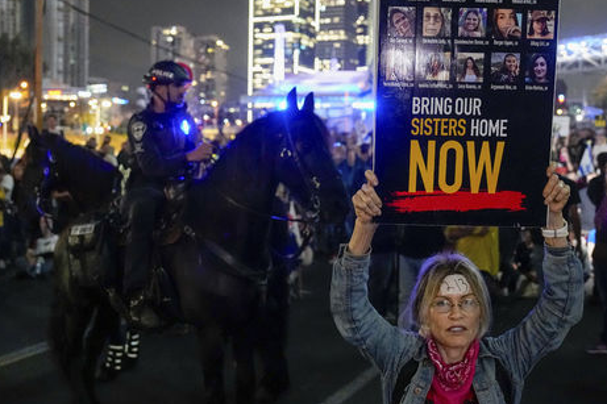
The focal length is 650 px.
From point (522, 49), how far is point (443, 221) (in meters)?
0.76

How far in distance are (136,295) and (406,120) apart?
3.03 m

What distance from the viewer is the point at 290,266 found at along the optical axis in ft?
19.7

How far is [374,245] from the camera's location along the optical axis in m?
8.45

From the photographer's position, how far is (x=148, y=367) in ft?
22.5

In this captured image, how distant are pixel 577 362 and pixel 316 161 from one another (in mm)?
4417

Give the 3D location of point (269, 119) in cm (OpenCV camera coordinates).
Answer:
(-24, -57, 448)

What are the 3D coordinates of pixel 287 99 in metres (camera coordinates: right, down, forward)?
(-0.11, -0.69, 4.35)

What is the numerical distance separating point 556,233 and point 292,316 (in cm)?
675

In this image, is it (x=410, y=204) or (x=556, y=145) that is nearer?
(x=410, y=204)

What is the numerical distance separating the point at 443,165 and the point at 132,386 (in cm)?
476

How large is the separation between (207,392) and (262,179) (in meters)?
1.54

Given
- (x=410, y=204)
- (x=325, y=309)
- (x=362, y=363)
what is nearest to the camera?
(x=410, y=204)

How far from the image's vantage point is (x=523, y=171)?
8.43 feet

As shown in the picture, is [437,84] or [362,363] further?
[362,363]

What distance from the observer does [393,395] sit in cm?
241

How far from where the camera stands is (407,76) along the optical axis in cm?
255

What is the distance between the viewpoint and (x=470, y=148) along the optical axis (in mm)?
2574

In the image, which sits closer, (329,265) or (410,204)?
(410,204)

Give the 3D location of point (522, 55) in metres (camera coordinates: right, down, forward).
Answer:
(0.86, -0.58, 2.58)

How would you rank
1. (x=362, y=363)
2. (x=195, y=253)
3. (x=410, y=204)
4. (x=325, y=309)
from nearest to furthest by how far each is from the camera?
(x=410, y=204) → (x=195, y=253) → (x=362, y=363) → (x=325, y=309)

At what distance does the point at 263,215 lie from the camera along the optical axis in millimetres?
4665

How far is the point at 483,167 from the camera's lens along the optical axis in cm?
257
